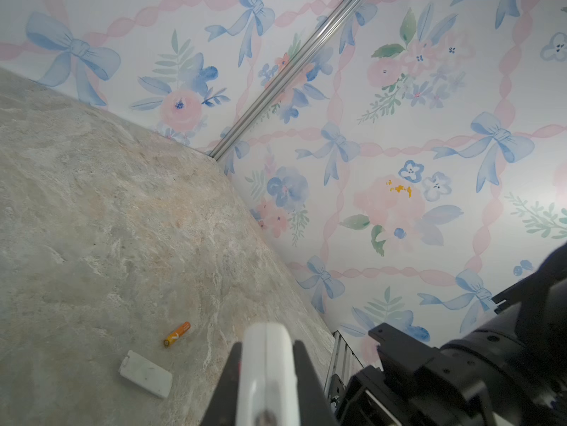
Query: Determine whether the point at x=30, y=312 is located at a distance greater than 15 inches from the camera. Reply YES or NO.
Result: NO.
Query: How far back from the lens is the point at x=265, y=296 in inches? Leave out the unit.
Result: 21.7
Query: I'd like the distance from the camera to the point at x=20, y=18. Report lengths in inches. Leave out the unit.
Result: 13.4
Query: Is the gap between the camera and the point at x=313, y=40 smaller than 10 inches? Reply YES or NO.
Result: NO.
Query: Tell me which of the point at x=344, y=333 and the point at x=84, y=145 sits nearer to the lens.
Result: point at x=84, y=145
